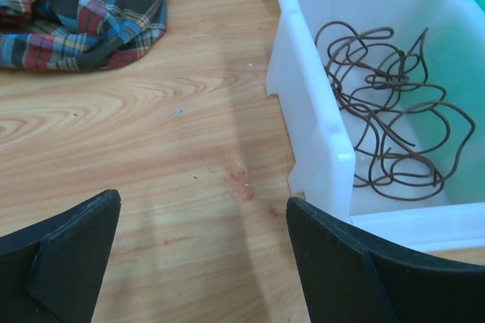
Q1. In order to align with the white bin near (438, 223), should the arm translate left or right?
A1. Right, I think.

Q2. What's the distance from my viewpoint to the white bin?
A2. About 15.3 cm from the camera.

